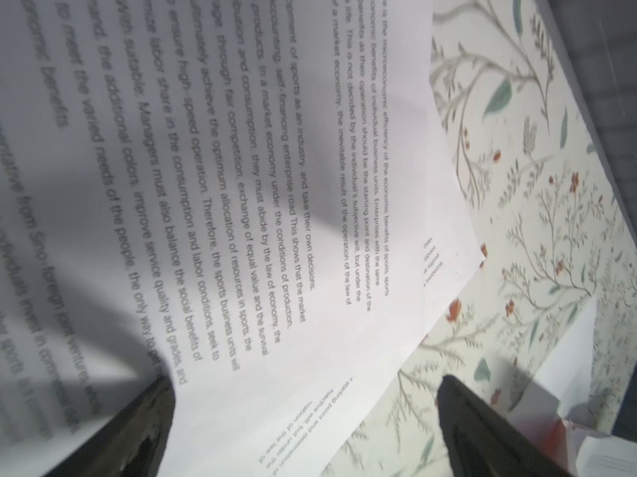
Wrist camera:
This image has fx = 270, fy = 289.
<question>Work out whether the point at (206, 179) or the point at (390, 320) is the more distant one.</question>
<answer>the point at (390, 320)</answer>
<question>Work out whether the point at (333, 439) or the point at (311, 272) is the more distant one.</question>
<answer>the point at (333, 439)</answer>
<question>Work out whether the point at (389, 37) or the point at (43, 108) is the more distant one.</question>
<answer>the point at (389, 37)</answer>
<question>Can you tell how far the point at (599, 294) is from the camera? Give it in centimeters.</question>
<answer>36.3 cm</answer>
